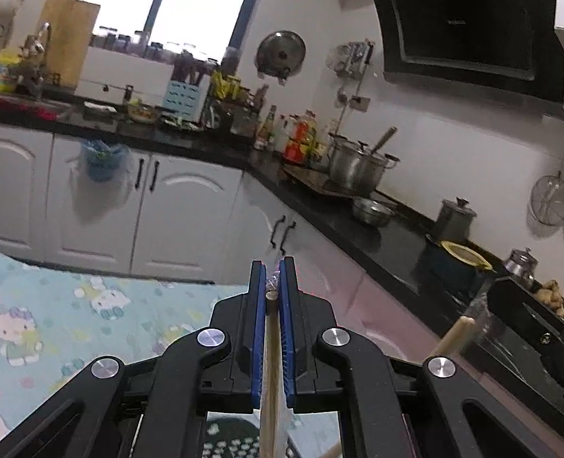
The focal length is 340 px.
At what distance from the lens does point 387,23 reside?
1.263 meters

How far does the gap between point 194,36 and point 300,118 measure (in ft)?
2.650

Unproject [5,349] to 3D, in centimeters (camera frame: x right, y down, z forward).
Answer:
(-41.6, 20.0, 36.3)

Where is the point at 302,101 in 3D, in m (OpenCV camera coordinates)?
(0.132, -0.797, 2.008)

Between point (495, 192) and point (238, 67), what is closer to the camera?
point (495, 192)

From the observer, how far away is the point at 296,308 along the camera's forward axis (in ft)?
0.306

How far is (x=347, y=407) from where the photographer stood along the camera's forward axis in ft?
0.223

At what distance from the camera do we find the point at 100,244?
4.360ft

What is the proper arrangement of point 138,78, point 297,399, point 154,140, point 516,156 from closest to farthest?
point 297,399
point 516,156
point 154,140
point 138,78

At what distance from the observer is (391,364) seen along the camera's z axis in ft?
0.238

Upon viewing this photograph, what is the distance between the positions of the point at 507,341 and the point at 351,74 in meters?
1.629

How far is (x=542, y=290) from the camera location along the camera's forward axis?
0.731m

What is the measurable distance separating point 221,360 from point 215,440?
0.930ft

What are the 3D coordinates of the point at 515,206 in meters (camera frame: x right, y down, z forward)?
(0.810, -0.054, 0.967)

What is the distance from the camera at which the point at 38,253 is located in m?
1.207

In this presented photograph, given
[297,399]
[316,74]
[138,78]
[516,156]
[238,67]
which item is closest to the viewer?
[297,399]

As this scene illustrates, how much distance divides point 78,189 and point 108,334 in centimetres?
90.8

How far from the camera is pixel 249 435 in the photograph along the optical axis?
30.8 cm

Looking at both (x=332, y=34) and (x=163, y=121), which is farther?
(x=332, y=34)

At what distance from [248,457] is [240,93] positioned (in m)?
1.777

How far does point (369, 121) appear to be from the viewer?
5.331 feet

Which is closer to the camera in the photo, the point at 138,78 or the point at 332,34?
the point at 138,78

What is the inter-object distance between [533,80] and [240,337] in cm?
119.7
